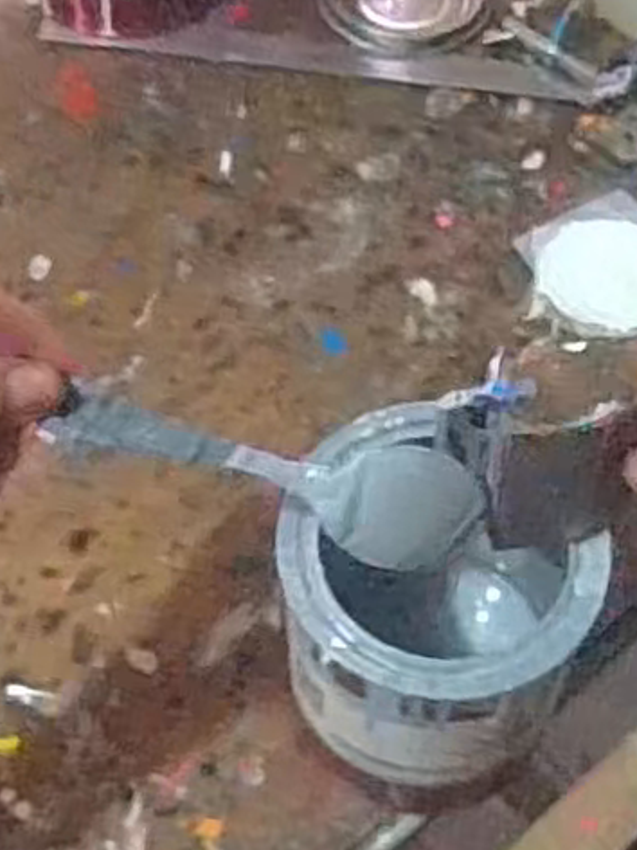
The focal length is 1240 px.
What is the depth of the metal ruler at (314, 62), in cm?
71.5
